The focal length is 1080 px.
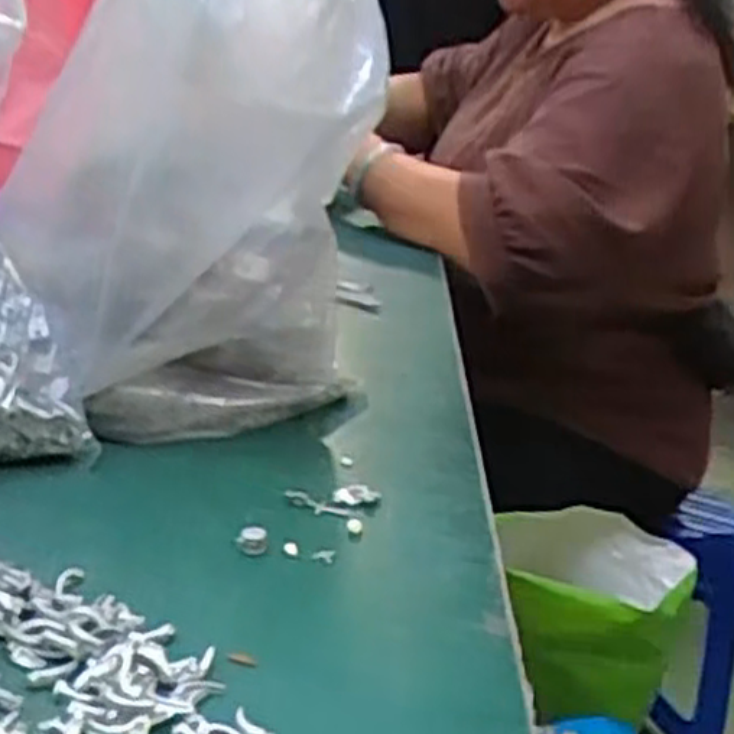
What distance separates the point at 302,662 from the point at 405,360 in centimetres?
32.3

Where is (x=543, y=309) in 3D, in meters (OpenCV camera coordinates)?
(0.160, -0.052, 0.986)

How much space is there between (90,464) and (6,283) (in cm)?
10.5

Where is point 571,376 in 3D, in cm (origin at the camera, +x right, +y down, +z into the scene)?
(20.0, 0.9, 106.1)

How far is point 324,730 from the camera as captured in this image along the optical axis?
0.354m

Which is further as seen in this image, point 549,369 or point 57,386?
point 549,369

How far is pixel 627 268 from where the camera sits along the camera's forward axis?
3.228 feet

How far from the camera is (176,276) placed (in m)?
0.531

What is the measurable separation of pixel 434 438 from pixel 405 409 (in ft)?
0.137

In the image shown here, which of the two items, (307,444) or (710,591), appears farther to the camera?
(710,591)

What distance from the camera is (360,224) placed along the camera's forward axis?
1.018 meters

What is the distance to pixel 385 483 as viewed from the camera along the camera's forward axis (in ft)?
1.732

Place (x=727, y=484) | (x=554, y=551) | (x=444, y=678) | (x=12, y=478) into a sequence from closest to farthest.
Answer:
(x=444, y=678)
(x=12, y=478)
(x=554, y=551)
(x=727, y=484)

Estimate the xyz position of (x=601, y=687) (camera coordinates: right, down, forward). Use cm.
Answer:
(15.0, 20.5, 69.0)

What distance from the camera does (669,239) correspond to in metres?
0.987

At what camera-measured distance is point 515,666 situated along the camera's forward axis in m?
0.403

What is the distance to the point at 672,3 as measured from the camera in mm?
925

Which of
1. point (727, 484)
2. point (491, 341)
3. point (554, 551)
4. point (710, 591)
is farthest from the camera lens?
point (727, 484)

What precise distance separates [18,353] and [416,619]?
22.1 cm

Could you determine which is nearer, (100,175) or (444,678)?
(444,678)

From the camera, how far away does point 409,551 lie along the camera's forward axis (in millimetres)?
474

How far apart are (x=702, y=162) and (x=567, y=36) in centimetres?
19.9

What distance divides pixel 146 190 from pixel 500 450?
664 mm
